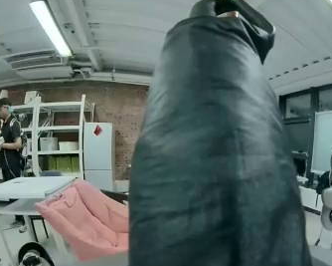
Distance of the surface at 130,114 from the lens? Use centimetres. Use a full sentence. The surface at 130,114 lies at roughly 351.8 cm from the camera.
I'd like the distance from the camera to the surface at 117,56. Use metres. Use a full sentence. The surface at 117,56 sits 3.101 m from the camera.
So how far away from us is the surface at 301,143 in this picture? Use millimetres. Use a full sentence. Relative to the camera, the surface at 301,143 sits at a depth of 2352 mm.
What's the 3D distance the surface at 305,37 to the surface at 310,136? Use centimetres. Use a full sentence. The real-world distance between the surface at 305,37 and the surface at 310,136 is approximately 191.2 cm.
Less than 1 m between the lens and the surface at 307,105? no
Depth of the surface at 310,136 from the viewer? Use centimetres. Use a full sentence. From where the picture was taken, the surface at 310,136 is about 208.9 cm away.
